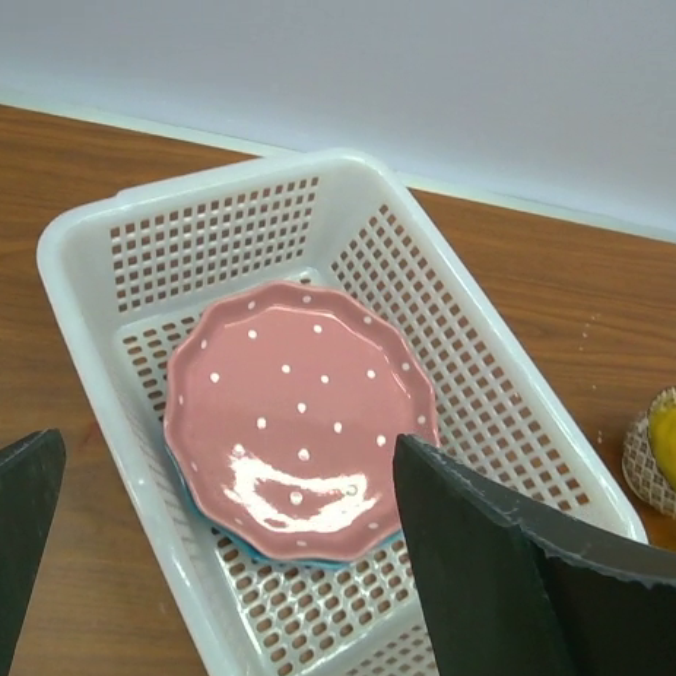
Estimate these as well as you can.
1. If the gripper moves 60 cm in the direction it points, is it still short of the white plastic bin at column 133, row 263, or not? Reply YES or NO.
NO
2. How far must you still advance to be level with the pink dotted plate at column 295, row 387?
roughly 17.2 cm
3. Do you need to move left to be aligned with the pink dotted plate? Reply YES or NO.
NO
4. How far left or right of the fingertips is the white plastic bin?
left by 7.6 cm
